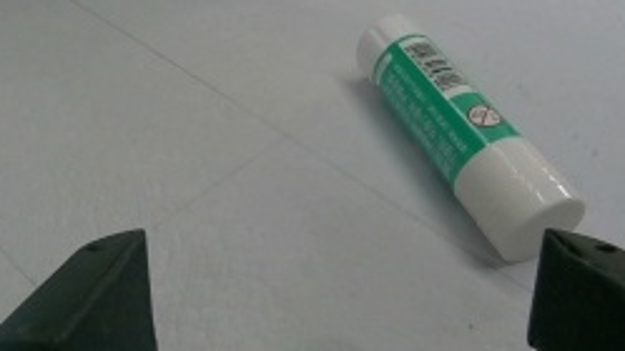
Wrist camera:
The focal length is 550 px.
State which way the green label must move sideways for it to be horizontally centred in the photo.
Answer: Left.
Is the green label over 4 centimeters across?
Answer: No.
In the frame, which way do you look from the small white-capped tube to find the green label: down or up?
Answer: Up.
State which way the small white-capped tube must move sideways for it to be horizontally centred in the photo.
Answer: Left.
